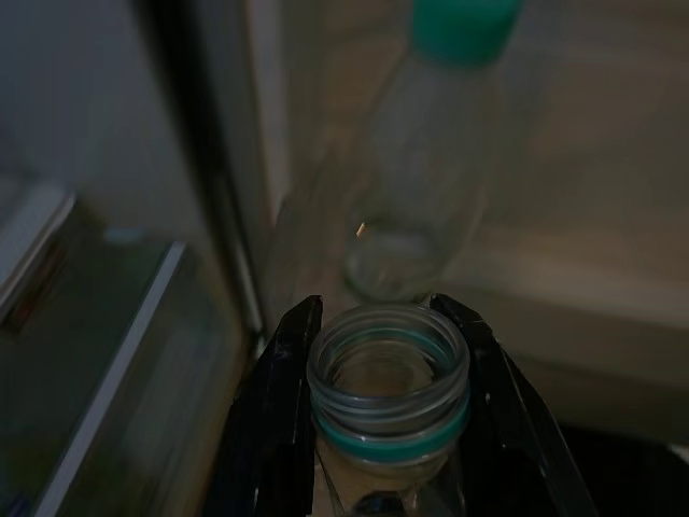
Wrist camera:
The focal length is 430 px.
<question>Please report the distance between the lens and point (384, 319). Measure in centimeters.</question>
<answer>8.5 cm</answer>
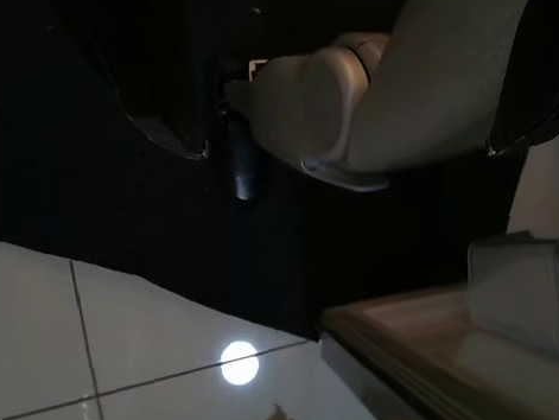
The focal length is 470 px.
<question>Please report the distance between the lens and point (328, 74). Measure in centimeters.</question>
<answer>29.0 cm</answer>
